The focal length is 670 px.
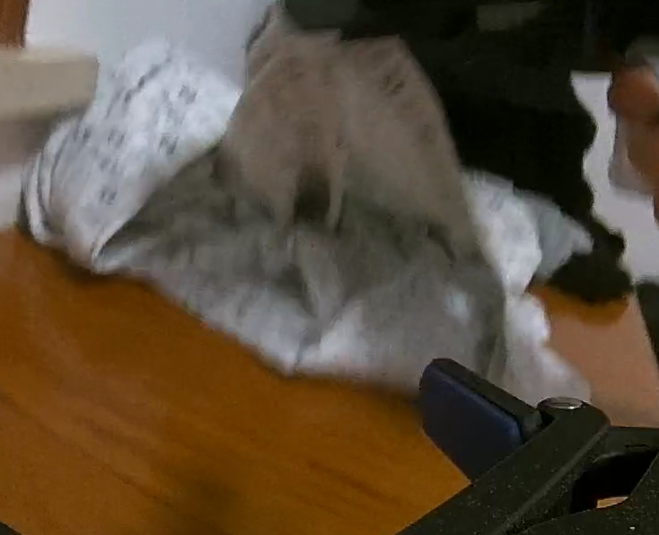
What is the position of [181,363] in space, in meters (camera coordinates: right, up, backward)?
(-0.069, -0.047, -0.313)

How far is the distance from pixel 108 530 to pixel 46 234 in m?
0.217

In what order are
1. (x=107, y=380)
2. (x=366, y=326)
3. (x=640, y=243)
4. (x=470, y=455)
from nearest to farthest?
1. (x=470, y=455)
2. (x=107, y=380)
3. (x=366, y=326)
4. (x=640, y=243)

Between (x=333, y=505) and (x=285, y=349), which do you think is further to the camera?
(x=285, y=349)

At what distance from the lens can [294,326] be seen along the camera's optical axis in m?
0.350

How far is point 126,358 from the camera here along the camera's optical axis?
302 mm

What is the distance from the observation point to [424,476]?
28.9cm

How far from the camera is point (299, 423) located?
11.79 inches

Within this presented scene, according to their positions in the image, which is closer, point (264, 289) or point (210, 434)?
point (210, 434)

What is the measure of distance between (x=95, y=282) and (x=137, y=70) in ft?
0.419

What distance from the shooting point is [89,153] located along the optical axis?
356mm

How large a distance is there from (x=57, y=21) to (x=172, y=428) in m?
0.245

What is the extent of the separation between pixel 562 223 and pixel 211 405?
1.324ft

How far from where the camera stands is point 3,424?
232mm

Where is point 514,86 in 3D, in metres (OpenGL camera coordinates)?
(0.168, 0.154, -0.565)

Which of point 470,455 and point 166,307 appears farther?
point 166,307

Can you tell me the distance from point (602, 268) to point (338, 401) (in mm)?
349

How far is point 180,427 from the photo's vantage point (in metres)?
0.271

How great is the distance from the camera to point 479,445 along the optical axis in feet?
0.390

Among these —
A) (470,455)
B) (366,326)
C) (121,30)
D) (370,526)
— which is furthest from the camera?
(121,30)

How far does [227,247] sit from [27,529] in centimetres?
19.5

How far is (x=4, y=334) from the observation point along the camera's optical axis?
283mm

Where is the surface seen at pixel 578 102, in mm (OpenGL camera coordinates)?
(233, 143, -574)
